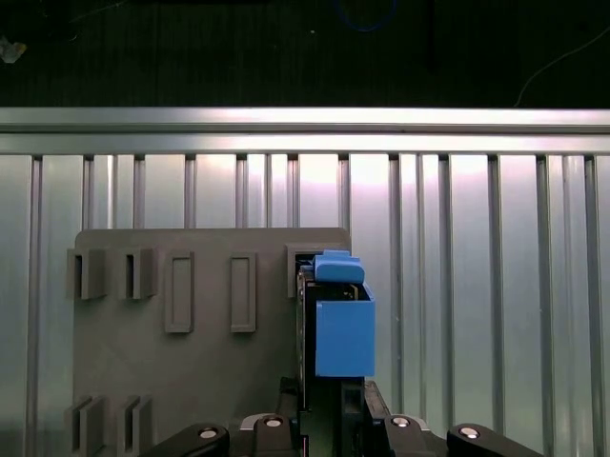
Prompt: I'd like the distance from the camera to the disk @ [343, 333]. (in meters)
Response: 0.118

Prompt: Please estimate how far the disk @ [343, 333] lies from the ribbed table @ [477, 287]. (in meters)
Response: 0.216

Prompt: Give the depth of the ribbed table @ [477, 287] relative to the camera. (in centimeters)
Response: 29.5

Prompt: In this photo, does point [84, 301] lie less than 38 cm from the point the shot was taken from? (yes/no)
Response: Yes.

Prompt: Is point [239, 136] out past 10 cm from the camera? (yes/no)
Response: Yes.

